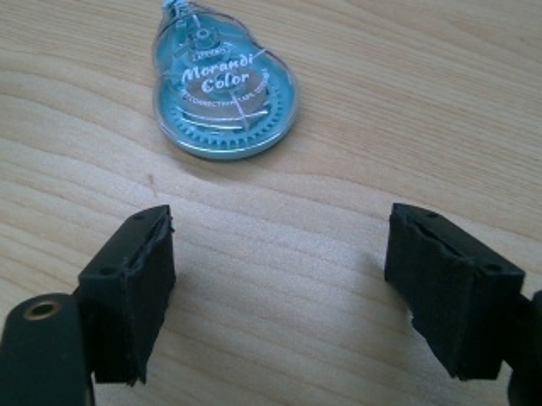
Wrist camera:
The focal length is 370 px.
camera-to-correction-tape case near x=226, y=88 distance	0.124 metres.
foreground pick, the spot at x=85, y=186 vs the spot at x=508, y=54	The spot at x=85, y=186.
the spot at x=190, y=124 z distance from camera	0.124 metres.
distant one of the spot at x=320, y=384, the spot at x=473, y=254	The spot at x=320, y=384.
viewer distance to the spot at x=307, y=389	0.094 metres.
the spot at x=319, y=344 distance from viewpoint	0.099 metres.
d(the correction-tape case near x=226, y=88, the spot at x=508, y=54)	0.129 metres.
